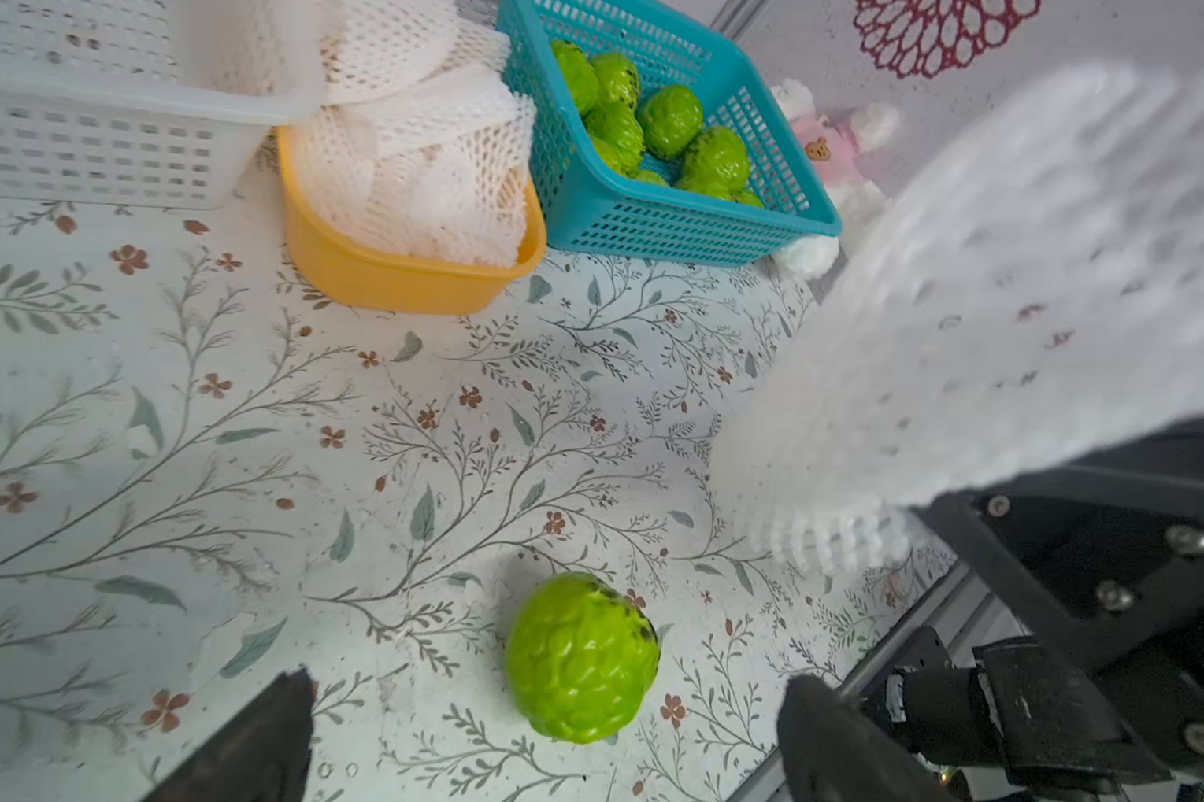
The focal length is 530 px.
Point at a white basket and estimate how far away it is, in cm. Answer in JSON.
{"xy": [146, 105], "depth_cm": 20.3}
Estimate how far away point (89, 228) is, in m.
0.271
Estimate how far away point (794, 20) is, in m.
0.712
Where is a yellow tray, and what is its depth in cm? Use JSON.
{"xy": [367, 279], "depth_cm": 29.6}
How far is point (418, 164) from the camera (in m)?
0.305
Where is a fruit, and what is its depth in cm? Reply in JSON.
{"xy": [583, 646], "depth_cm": 24.8}
